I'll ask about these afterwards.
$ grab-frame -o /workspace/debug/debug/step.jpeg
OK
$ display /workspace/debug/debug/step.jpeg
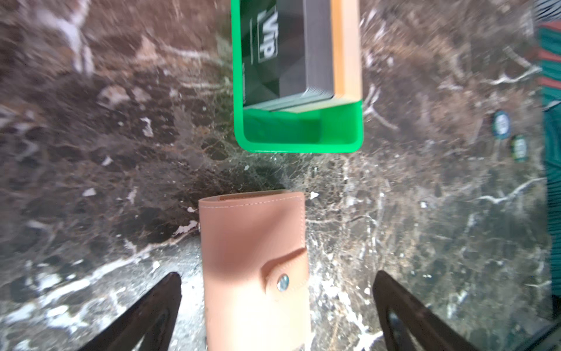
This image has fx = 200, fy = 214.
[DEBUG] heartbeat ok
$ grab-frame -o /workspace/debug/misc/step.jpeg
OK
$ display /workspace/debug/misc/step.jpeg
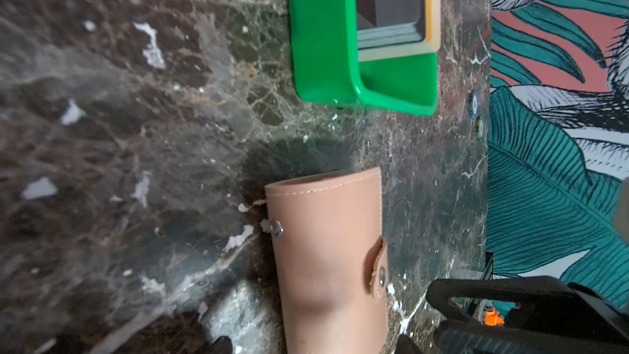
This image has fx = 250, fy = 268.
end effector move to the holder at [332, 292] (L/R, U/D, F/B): right 1 centimetre, then up 1 centimetre, then forward 2 centimetres
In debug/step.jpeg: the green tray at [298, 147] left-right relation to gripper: right
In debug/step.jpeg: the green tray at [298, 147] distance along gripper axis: 6 centimetres
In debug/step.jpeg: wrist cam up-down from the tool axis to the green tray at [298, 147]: up 4 centimetres
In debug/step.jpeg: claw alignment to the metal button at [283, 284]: right 1 centimetre, then down 3 centimetres
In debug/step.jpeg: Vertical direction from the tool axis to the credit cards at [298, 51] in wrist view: up
